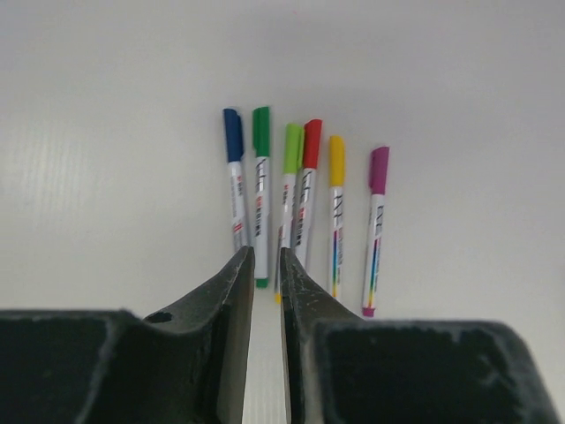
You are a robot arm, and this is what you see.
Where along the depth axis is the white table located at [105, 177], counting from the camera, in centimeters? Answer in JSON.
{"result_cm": 24.7}
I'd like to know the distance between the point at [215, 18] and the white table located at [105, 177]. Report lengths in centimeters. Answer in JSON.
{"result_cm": 15.4}
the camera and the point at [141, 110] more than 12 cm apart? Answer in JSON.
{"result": true}
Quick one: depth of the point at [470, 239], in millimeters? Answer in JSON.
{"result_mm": 309}
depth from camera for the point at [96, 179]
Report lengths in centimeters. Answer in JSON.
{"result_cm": 24.6}
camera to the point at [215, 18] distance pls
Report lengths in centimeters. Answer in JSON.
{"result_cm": 27.8}
